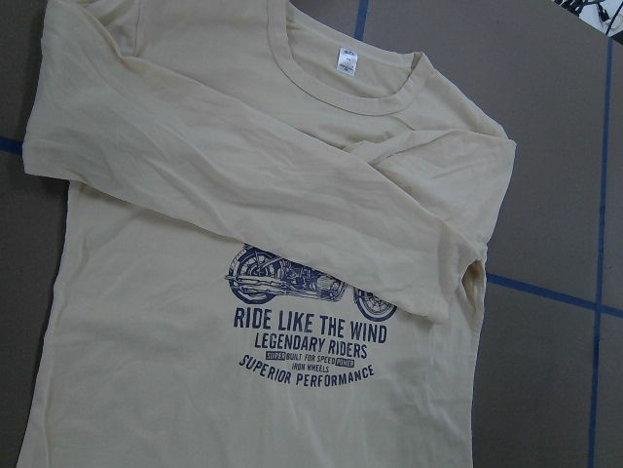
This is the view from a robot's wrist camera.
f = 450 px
Question: Distance of the point at (429, 177) from the lens?
Answer: 19.2 inches.

Question: how far between the point at (475, 151) and the point at (539, 201)
Answer: 4.6 inches.

Question: Give an estimate of the distance between the point at (405, 98) and the point at (467, 439).
Answer: 14.3 inches.

Question: how far away is the point at (405, 98) from the camera in this shot
Answer: 19.3 inches.

